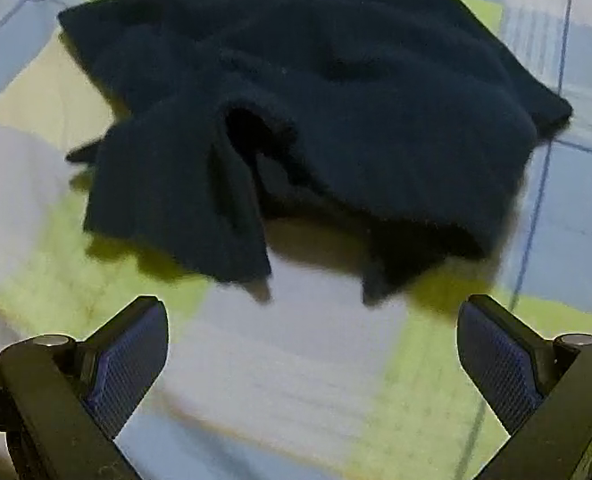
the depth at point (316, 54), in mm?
Approx. 591mm
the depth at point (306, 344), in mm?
Approx. 470mm
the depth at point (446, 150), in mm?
Approx. 480mm
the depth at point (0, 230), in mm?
Approx. 516mm
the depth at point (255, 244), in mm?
Approx. 487mm
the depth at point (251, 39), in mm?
Approx. 609mm
